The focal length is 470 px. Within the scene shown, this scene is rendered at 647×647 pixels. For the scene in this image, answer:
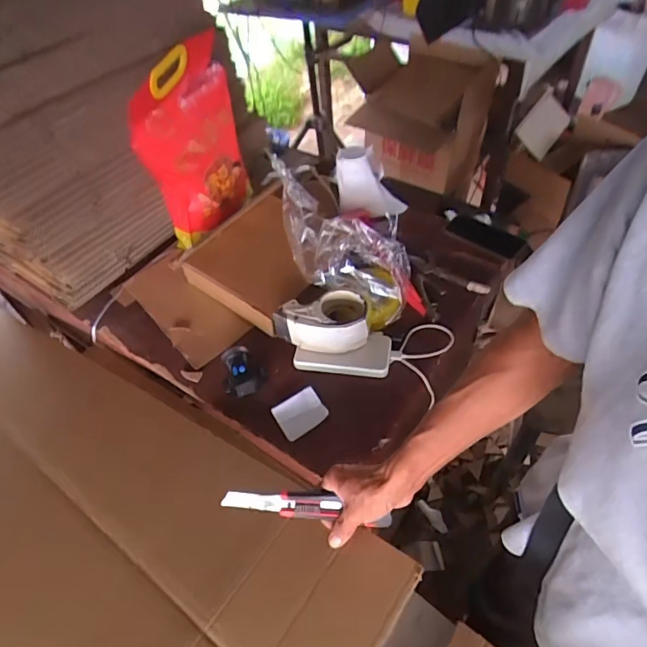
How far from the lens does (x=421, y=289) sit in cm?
90.3

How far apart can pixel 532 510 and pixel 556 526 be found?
0.08 meters

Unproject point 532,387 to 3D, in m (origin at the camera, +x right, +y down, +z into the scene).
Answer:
(0.216, 0.067, 0.486)

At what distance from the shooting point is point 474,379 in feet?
1.64

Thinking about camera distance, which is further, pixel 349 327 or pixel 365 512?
pixel 349 327

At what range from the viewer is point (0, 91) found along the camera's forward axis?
2.979 ft

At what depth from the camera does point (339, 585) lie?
0.54m

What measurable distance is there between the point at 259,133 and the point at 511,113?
102.5cm

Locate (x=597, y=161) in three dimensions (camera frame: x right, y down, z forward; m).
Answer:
(0.622, -0.367, 1.064)

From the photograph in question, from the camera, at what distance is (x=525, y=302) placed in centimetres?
42.9

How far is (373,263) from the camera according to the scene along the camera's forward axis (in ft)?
2.98

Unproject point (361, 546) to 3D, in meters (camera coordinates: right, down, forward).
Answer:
(0.045, 0.268, 0.563)

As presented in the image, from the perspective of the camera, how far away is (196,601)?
0.55m

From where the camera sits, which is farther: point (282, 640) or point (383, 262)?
point (383, 262)

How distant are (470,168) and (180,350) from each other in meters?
1.48

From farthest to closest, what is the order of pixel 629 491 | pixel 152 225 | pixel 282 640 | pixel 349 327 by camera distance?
pixel 152 225 > pixel 349 327 > pixel 282 640 > pixel 629 491

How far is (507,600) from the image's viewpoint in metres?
0.91

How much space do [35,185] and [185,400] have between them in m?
0.46

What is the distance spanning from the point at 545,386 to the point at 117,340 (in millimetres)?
765

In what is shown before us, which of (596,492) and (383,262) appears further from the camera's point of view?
(383,262)

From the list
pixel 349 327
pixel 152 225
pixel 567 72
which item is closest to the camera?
pixel 349 327

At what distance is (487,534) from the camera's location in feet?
4.37

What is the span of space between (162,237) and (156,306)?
0.20m
